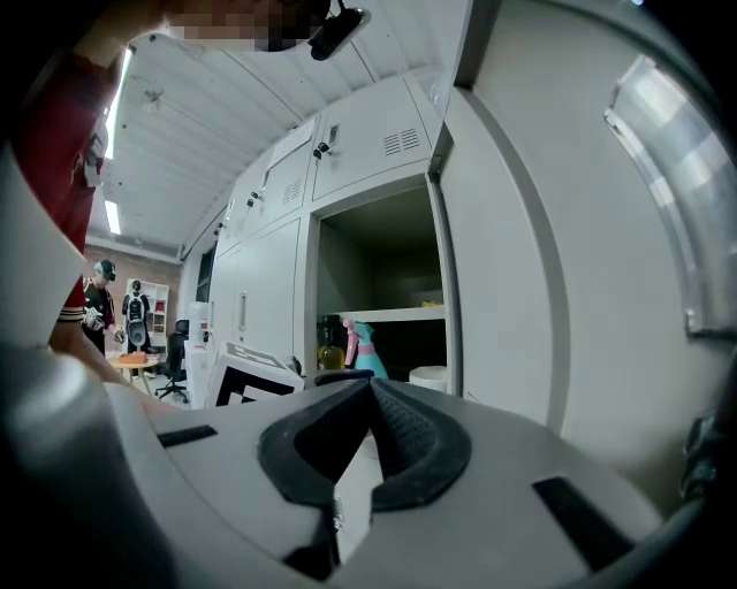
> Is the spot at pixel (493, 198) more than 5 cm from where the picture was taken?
yes
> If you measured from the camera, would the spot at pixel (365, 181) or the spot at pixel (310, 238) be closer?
the spot at pixel (365, 181)
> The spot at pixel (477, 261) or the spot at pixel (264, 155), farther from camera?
the spot at pixel (264, 155)
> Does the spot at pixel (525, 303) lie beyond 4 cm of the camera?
yes
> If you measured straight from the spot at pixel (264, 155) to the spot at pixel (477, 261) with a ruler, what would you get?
around 89 cm
